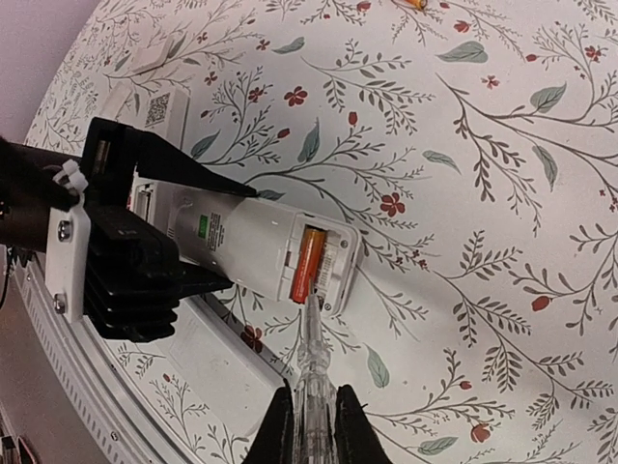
Which is farther from the spot the photo was taken from, the point at (375, 264) or the point at (177, 152)?
the point at (375, 264)

How far is the point at (467, 282) from where the picture was taken (centimeters)?
approx. 16.3 cm

Tell me: the point at (535, 300) or the point at (205, 205), which is nearer the camera?
the point at (535, 300)

